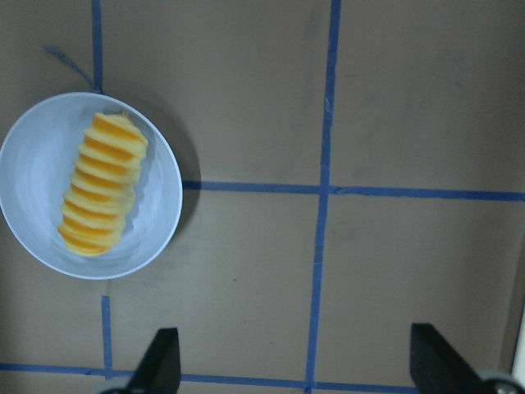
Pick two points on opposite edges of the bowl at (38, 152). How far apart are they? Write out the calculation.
Real size ≈ 19.8 cm
Edges: (91, 93), (91, 279)
Size in pixels = 279 - 93 = 186 px
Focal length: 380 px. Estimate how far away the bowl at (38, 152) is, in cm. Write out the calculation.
Depth = focal length * real size / size in pixels = 380 * 19.8 / 186 = 40.5 cm
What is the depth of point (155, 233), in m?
0.422
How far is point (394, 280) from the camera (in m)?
0.428
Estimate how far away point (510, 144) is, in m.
0.395
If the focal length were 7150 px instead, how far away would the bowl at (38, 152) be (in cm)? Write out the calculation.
Depth = focal length * real size / size in pixels = 7150 * 19.8 / 186 = 761.1 cm
